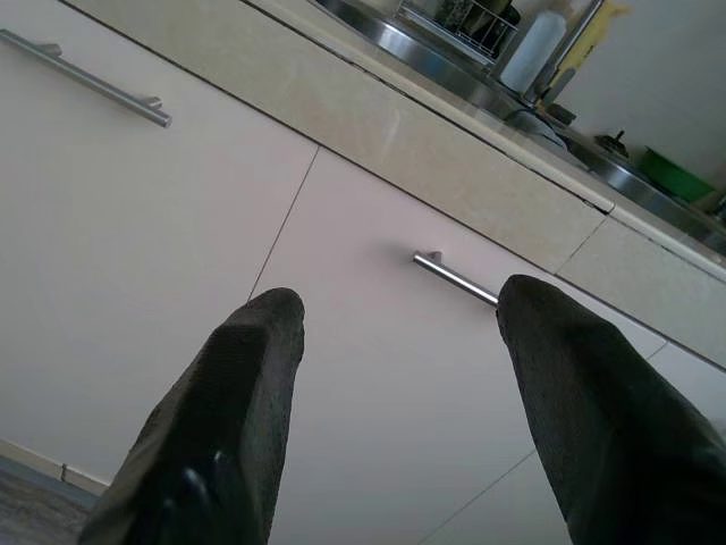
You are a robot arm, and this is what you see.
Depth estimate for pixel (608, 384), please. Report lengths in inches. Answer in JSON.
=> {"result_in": 2.5}
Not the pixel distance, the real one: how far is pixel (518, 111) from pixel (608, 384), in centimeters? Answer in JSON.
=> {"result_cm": 73.8}
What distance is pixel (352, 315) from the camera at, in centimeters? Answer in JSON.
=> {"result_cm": 48.7}
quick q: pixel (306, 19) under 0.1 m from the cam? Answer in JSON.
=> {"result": false}
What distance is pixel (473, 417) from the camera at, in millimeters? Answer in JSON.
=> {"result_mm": 535}
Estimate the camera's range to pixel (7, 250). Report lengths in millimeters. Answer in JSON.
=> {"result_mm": 525}
